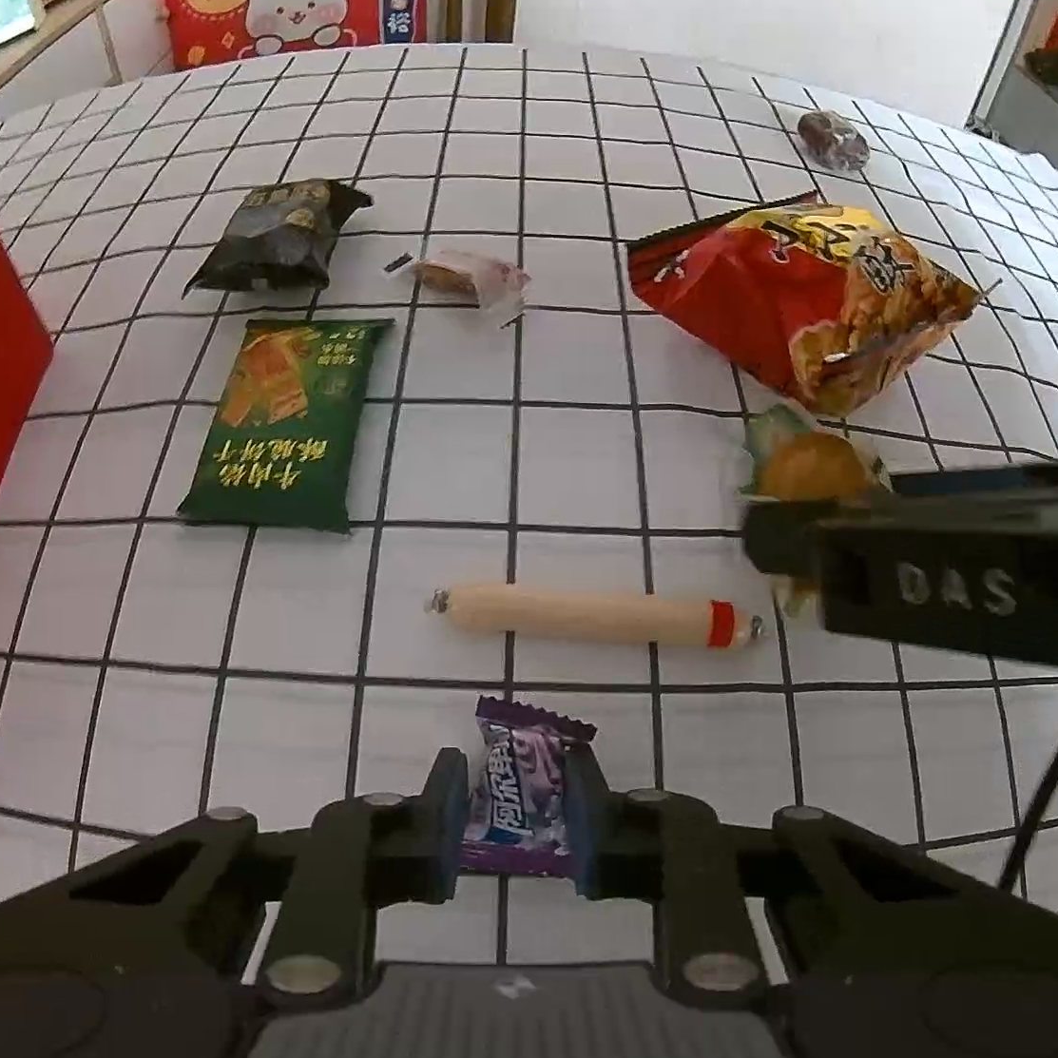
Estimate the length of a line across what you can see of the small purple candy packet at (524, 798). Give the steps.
Real size ≈ 3.7 cm
Endpoints: (515, 873), (537, 708)
Size in the image = sqrt((537 - 515)^2 + (873 - 708)^2) = 166 px
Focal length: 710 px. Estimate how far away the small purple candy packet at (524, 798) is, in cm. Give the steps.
Distance = focal length * real size / size in the image = 710 * 3.7 / 166 = 15.8 cm
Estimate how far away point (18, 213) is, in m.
0.283
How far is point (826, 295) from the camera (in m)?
0.185
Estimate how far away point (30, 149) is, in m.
0.320
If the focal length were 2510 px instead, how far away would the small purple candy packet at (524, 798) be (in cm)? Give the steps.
Distance = focal length * real size / size in the image = 2510 * 3.7 / 166 = 55.9 cm
